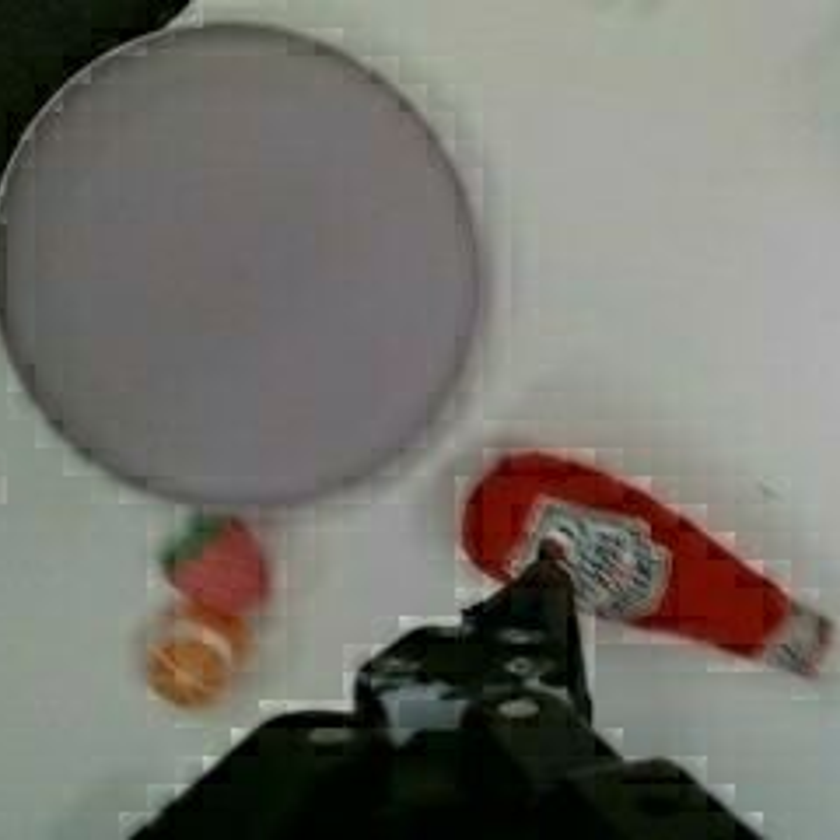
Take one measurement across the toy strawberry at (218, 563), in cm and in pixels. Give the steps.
Real span ≈ 5.4 cm
Endpoints: (184, 529), (261, 606)
Span in pixels = √((261 − 184)² + (606 − 529)²) = 109 px
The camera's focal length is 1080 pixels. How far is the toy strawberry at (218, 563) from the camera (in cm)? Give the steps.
Depth = focal length × real span / span in pixels = 1080 × 5.4 / 109 = 53.5 cm
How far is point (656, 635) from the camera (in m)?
0.544
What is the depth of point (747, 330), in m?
0.553
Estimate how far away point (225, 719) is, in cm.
54.0
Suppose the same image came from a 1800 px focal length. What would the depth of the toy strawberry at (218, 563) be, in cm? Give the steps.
Depth = focal length × real span / span in pixels = 1800 × 5.4 / 109 = 89.2 cm
